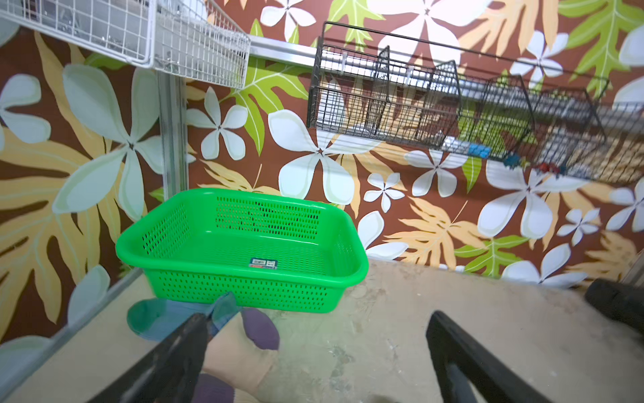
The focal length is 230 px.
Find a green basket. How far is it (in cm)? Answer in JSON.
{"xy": [195, 245], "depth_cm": 48.5}
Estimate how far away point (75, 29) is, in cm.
18.0
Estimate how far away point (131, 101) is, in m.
0.386
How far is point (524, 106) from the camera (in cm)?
44.5
